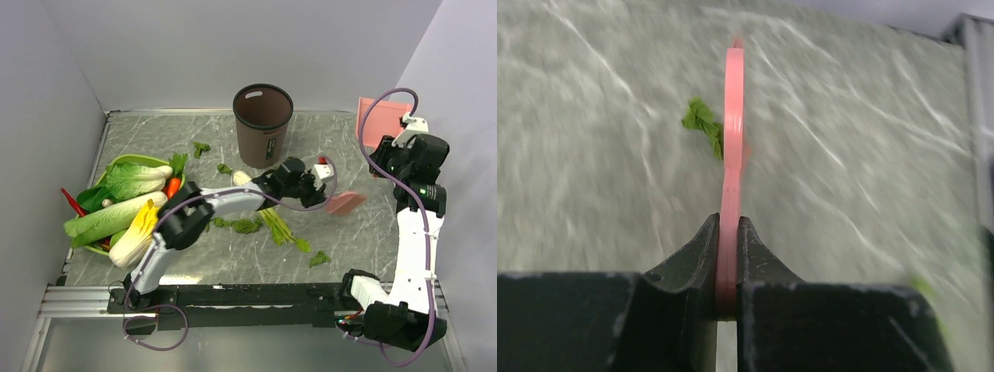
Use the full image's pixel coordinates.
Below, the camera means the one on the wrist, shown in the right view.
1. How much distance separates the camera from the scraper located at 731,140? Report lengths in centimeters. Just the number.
15.7
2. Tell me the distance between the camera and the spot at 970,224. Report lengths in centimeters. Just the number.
28.2
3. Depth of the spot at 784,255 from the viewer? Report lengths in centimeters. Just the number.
25.2
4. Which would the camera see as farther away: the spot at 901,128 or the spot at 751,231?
spot at 901,128
